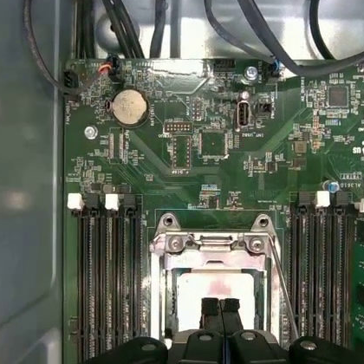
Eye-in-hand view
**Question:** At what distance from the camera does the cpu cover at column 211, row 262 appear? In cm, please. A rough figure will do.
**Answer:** 19 cm

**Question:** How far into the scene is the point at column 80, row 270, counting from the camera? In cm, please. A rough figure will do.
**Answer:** 20 cm

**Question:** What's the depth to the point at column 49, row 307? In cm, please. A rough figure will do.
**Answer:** 19 cm

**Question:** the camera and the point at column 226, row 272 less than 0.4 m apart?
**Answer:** yes

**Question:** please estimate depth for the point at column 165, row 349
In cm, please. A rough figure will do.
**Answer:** 11 cm

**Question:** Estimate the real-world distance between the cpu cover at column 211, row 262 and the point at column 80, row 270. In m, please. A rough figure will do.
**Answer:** 0.08 m

